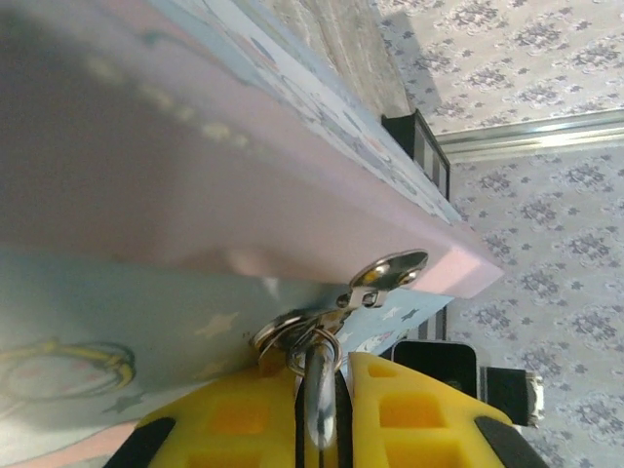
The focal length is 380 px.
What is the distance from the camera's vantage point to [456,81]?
0.57 metres

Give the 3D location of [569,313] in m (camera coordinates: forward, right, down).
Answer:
(0.546, 0.365, 0.114)

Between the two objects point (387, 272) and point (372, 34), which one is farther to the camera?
point (372, 34)

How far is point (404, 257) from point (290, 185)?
0.03 metres

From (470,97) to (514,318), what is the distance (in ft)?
1.14

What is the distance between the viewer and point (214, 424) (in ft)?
0.20

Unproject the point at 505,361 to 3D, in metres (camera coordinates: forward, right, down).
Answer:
(0.564, 0.281, 0.188)

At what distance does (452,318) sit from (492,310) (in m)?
0.06

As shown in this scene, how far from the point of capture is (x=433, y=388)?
0.07 m

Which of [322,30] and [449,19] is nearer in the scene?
[322,30]

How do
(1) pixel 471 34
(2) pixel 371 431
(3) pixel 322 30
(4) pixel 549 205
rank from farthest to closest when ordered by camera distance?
(4) pixel 549 205, (1) pixel 471 34, (3) pixel 322 30, (2) pixel 371 431

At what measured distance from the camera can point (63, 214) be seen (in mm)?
35

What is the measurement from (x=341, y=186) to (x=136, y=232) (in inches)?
0.94

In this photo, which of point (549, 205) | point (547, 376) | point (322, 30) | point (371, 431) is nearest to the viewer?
point (371, 431)

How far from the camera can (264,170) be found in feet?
0.13

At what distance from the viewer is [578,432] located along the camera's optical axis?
19.57 inches

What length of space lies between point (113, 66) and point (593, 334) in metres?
0.65

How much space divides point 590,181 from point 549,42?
235mm

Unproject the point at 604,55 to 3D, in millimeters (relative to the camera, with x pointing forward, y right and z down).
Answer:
(482, 367, -229)

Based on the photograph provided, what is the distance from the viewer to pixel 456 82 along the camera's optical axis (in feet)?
1.86

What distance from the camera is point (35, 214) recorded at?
0.111 feet

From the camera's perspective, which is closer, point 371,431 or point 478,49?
point 371,431

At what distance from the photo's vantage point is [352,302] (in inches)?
2.73
